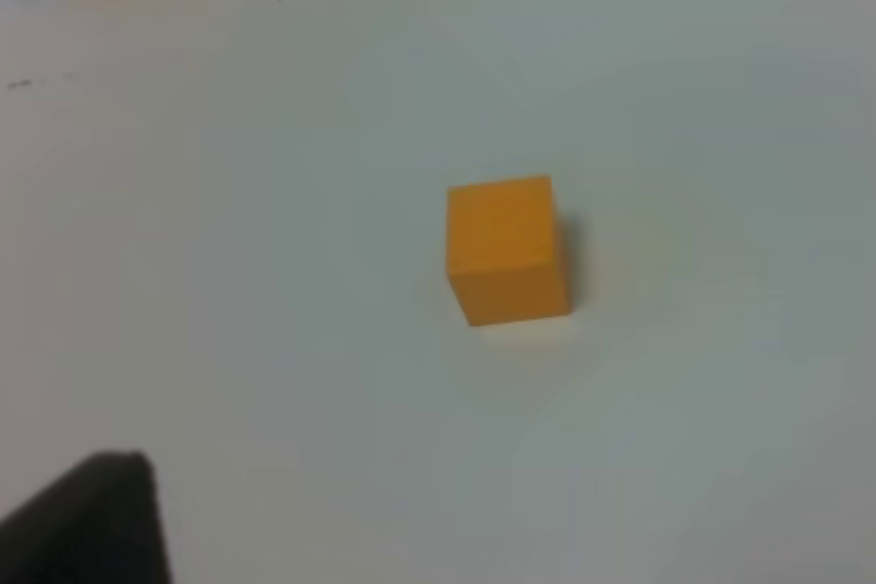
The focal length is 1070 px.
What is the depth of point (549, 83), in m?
0.424
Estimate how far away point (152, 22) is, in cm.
47.4
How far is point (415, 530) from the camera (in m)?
0.318
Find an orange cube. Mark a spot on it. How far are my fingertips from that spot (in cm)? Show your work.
Where the fingertips would meet: at (549, 482), depth ≈ 12.0 cm
Orange cube: at (506, 265), depth ≈ 32.9 cm
Forward = object depth - fingertip depth = 32.9 - 12.0 = 20.9 cm
Right of the fingertips ≈ -0.9 cm
Down from the fingertips ≈ -1.4 cm
Total distance = √(forward² + right² + down²) = √(20.9² + (-0.9)² + (-1.4)²) = 21.0 cm
